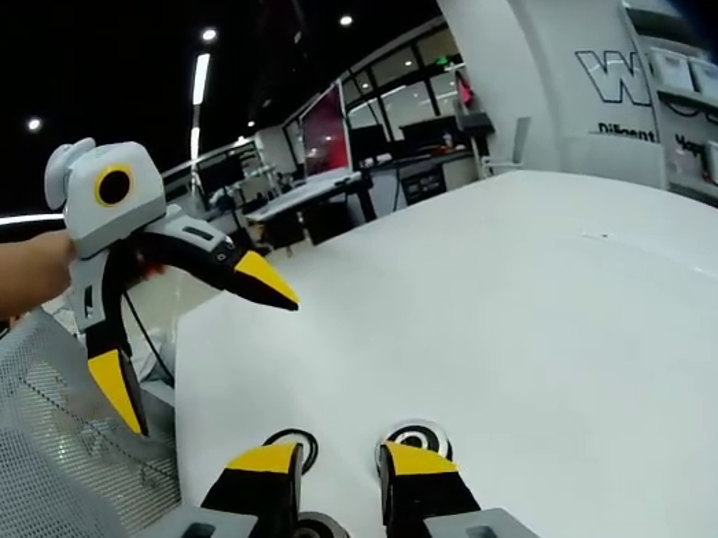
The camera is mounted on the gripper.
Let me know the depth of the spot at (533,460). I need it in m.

Around 0.117 m

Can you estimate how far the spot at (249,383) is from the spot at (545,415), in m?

Around 0.252 m

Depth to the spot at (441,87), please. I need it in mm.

Around 2767 mm

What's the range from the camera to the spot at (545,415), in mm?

Around 142 mm

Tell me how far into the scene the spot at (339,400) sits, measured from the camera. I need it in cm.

Around 20.7 cm

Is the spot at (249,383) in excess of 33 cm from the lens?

No

